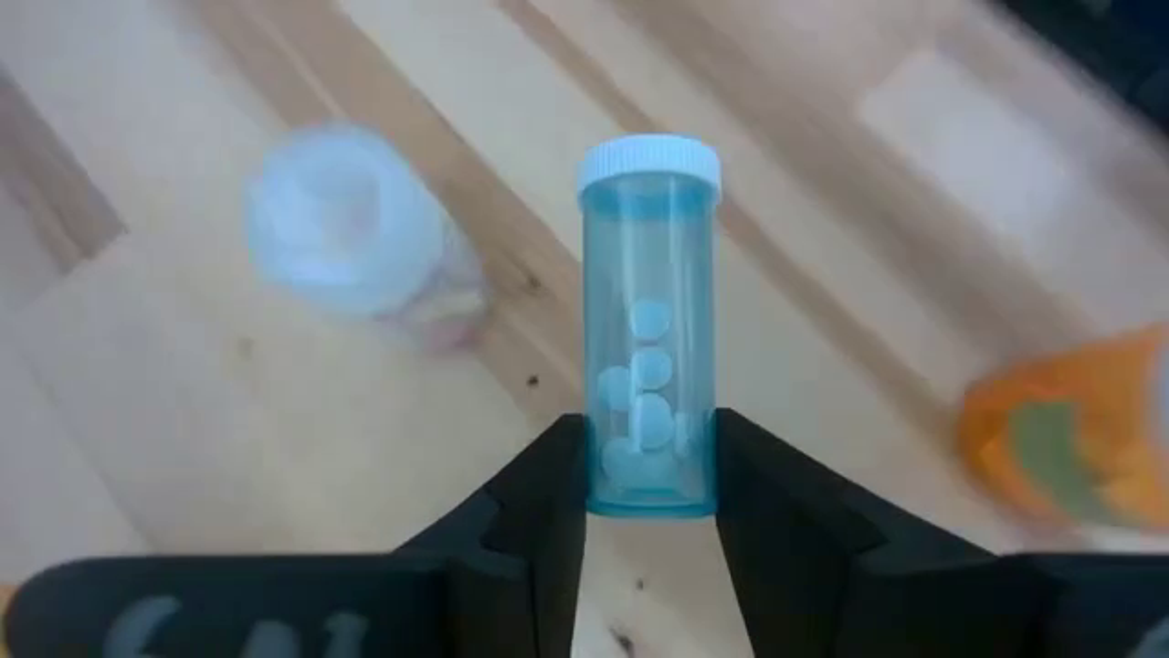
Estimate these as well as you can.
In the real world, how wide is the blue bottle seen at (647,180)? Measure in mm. About 21 millimetres.
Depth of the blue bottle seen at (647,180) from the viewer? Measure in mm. About 100 millimetres.
